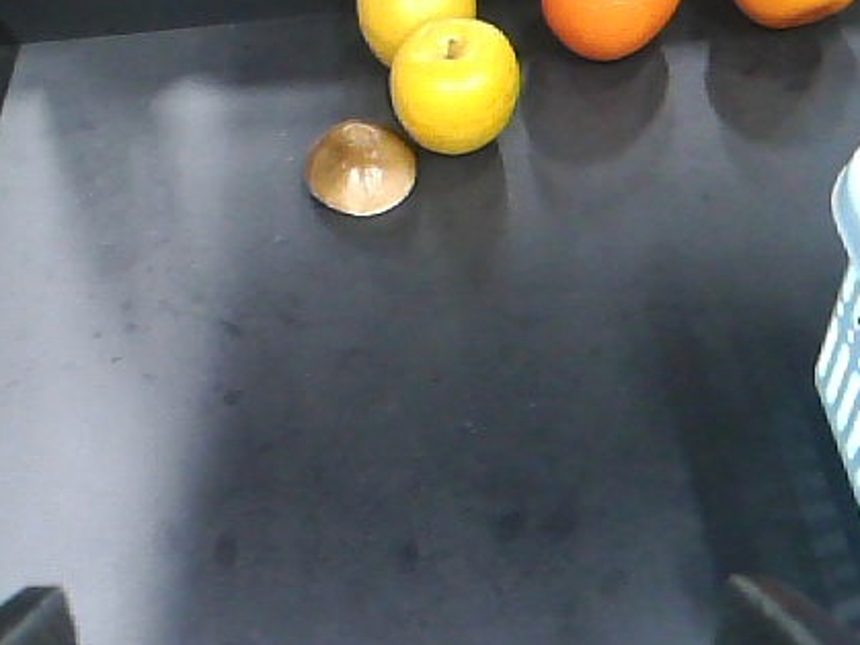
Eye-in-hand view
(1) To grasp the yellow fruit near (454, 79), what opening width is needed, in centimetres? No need to be exact. Digits only.
Solution: 8
(2) Distance of the yellow fruit near (454, 79) from the lens, in centimetres? No need to be exact. Digits only.
Solution: 61
